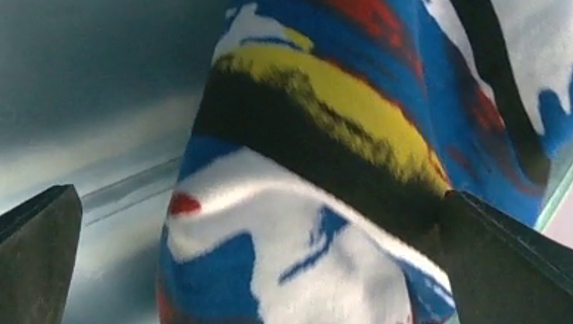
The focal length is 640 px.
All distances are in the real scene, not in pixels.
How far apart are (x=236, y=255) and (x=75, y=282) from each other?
170mm

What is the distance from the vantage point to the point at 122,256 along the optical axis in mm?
295

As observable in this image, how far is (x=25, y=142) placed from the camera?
203 millimetres

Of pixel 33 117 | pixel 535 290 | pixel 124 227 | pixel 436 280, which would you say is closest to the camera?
pixel 535 290

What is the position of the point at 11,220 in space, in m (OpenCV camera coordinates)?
(-0.052, 0.011, 0.119)

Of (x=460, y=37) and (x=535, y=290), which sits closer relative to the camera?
(x=535, y=290)

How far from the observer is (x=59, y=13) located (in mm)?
192

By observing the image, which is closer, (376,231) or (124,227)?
(376,231)

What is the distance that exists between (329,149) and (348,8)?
0.03 meters

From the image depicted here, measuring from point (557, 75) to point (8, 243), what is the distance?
13.1 centimetres

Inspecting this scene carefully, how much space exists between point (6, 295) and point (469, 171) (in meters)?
0.11

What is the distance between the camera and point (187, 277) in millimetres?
135

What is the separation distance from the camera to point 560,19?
0.516 ft

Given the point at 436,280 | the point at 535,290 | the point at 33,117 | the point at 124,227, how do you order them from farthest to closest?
1. the point at 124,227
2. the point at 33,117
3. the point at 436,280
4. the point at 535,290

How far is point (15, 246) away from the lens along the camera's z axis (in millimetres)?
110

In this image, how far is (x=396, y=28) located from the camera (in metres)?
0.14

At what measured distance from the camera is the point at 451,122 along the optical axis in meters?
0.16

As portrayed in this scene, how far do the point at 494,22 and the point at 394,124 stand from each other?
43 millimetres

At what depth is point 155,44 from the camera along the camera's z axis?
0.23 m

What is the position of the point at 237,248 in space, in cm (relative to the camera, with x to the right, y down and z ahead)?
(-1.0, 1.8, 13.6)

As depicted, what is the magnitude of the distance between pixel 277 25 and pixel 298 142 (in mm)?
27

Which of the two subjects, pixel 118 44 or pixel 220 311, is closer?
pixel 220 311

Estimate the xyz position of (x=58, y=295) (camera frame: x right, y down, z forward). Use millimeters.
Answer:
(-48, 28, 135)
